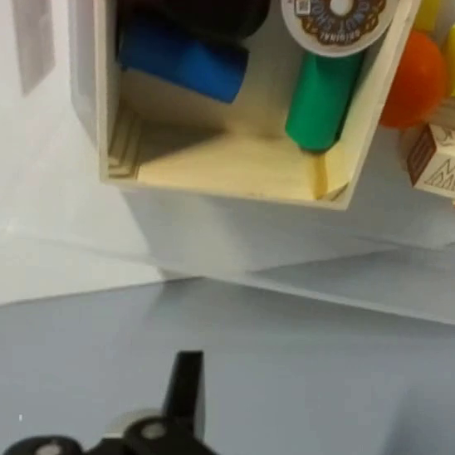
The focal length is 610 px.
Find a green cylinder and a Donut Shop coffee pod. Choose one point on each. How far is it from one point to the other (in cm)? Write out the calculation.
Green cylinder: at (328, 75), depth ≈ 25.6 cm
Donut Shop coffee pod: at (335, 26), depth ≈ 21.8 cm
Offset in the image plane ≈ 0.5 cm
Depth offset = 25.6 - 21.8 = 3.8 cm
Straight-line distance = √(offset in the image plane² + depth offset²) = √(0.5² + 3.8²) = 3.8 cm
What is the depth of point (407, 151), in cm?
38.6
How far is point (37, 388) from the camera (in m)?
0.452
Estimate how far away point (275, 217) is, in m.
0.446
